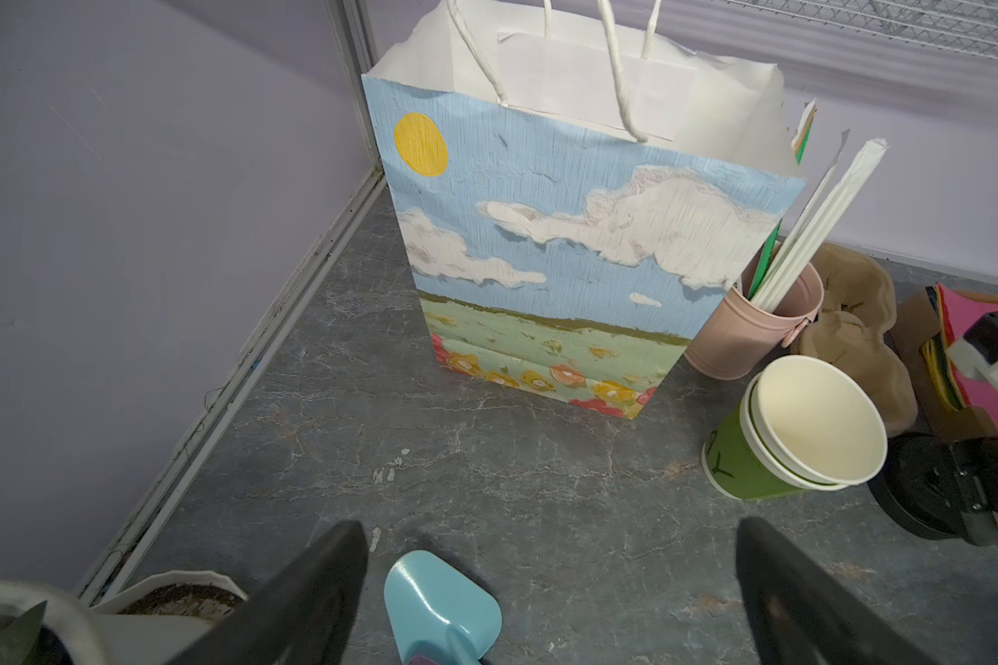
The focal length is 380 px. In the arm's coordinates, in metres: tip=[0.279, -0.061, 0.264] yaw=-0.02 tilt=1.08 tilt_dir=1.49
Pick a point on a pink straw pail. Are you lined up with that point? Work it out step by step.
Pink straw pail: pixel (748, 324)
Where the gripper would land if lowered straight down: (503, 593)
Offset right in the image ~ 0.210 m
Offset up in the image ~ 0.188 m
Image right, in the arm's axes = (cos(yaw), sin(yaw)) = (cos(-0.02), sin(-0.02)) = (1.000, -0.020)
Image up, in the arm's axes = (-sin(yaw), cos(yaw)) = (0.020, 1.000)
Move = offset right * image right + offset up * image up = 0.210 * (1.000, -0.020) + 0.188 * (0.020, 1.000) = (0.214, 0.184) m
Target = tip + move = (0.279, -0.061) + (0.214, 0.184) = (0.493, 0.123) m
Distance to move = sqrt(0.214**2 + 0.184**2) = 0.282 m
Lined up (within 0.02 m)? 0.282 >= 0.02, so no
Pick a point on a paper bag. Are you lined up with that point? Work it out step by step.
Paper bag: pixel (557, 261)
Where the gripper would land if lowered straight down: (503, 593)
Offset right in the image ~ 0.018 m
Offset up in the image ~ 0.153 m
Image right, in the arm's axes = (cos(yaw), sin(yaw)) = (cos(-0.02), sin(-0.02)) = (1.000, -0.020)
Image up, in the arm's axes = (-sin(yaw), cos(yaw)) = (0.020, 1.000)
Move = offset right * image right + offset up * image up = 0.018 * (1.000, -0.020) + 0.153 * (0.020, 1.000) = (0.021, 0.153) m
Target = tip + move = (0.279, -0.061) + (0.021, 0.153) = (0.300, 0.092) m
Distance to move = sqrt(0.021**2 + 0.153**2) = 0.154 m
Lined up (within 0.02 m)? 0.154 >= 0.02, so no
